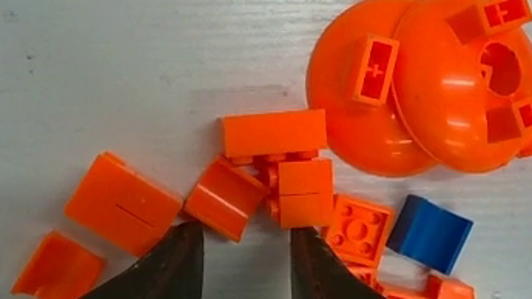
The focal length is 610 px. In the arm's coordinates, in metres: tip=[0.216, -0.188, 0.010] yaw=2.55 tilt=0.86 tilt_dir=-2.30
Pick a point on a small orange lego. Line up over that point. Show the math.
Small orange lego: at (63, 270)
Going straight down, the gripper lands at: (251, 233)
Offset right in the image: about -0.045 m
Offset up in the image: about -0.007 m
Image right, in the arm's axes = (cos(yaw), sin(yaw)) = (cos(2.55), sin(2.55)) = (-0.830, 0.558)
Image up, in the arm's axes = (-sin(yaw), cos(yaw)) = (-0.558, -0.830)
Move = offset right * image right + offset up * image up = -0.045 * (-0.830, 0.558) + (-0.007) * (-0.558, -0.830) = (0.041, -0.019) m
Goal = tip + move = (0.216, -0.188) + (0.041, -0.019) = (0.257, -0.207) m
Distance to move = sqrt(0.041^2 + (-0.019)^2) = 0.045 m
Already lined up (within 0.02 m)? 0.045 >= 0.02, so no
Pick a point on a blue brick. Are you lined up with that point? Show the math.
Blue brick: at (430, 233)
Going straight down, the gripper lands at: (251, 233)
Offset right in the image: about 0.047 m
Offset up in the image: about -0.001 m
Image right, in the arm's axes = (cos(yaw), sin(yaw)) = (cos(2.55), sin(2.55)) = (-0.830, 0.558)
Image up, in the arm's axes = (-sin(yaw), cos(yaw)) = (-0.558, -0.830)
Move = offset right * image right + offset up * image up = 0.047 * (-0.830, 0.558) + (-0.001) * (-0.558, -0.830) = (-0.038, 0.027) m
Goal = tip + move = (0.216, -0.188) + (-0.038, 0.027) = (0.178, -0.161) m
Distance to move = sqrt((-0.038)^2 + 0.027^2) = 0.047 m
Lined up (within 0.02 m)? 0.047 >= 0.02, so no
